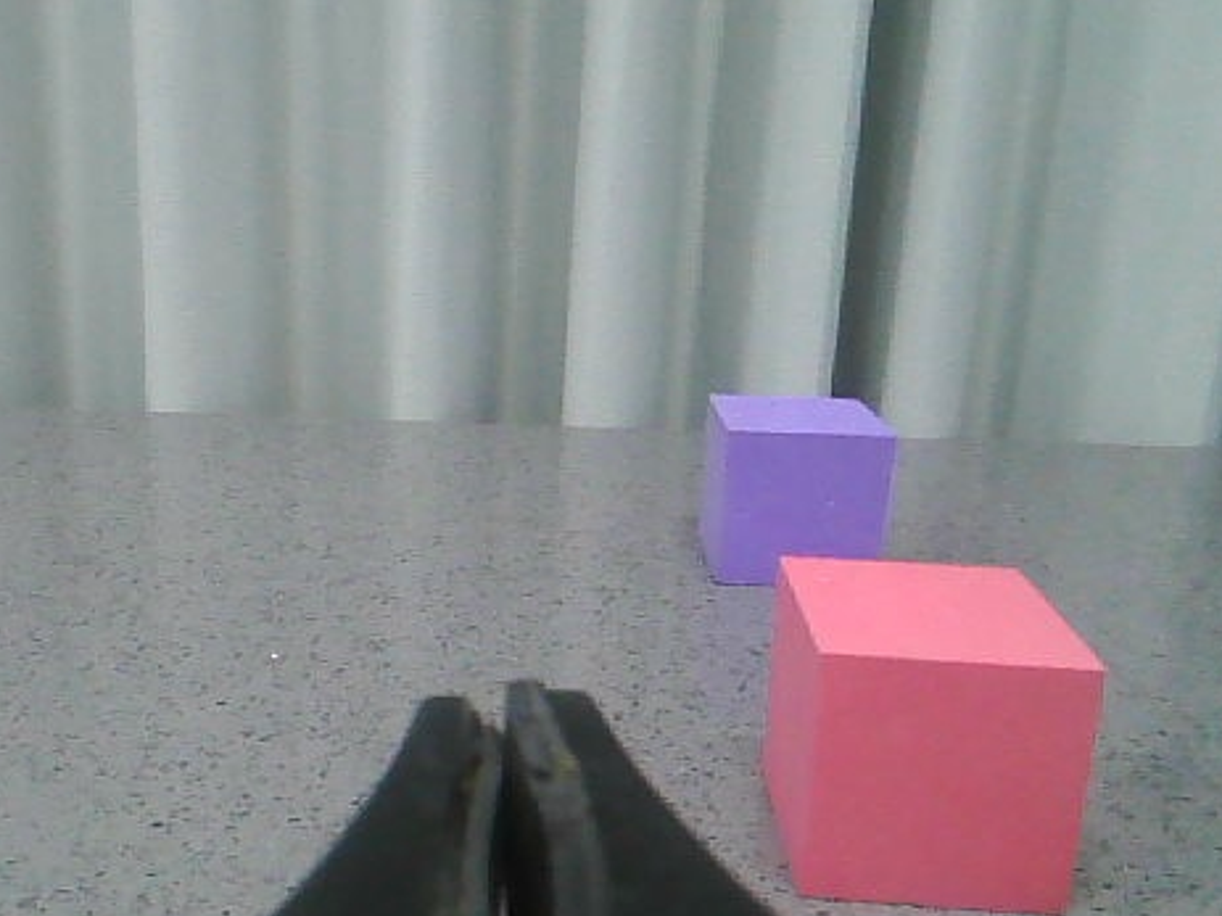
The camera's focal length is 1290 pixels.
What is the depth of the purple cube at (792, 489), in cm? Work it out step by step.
True span ~ 6.8 cm
Edges: (704, 487), (888, 493)
Span in the image = sqrt((888 - 704)**2 + (493 - 487)**2) = 184 px
Distance = focal length * true span / span in the image = 1290 * 6.8 / 184 = 47.7 cm
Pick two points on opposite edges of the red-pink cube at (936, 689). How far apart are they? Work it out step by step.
True span ~ 8.2 cm
Edges: (919, 904), (946, 565)
Span in the image = sqrt((946 - 919)**2 + (904 - 565)**2) = 340 px
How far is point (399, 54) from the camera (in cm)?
66.0
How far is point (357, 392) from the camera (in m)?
0.73
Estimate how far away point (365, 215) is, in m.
0.70
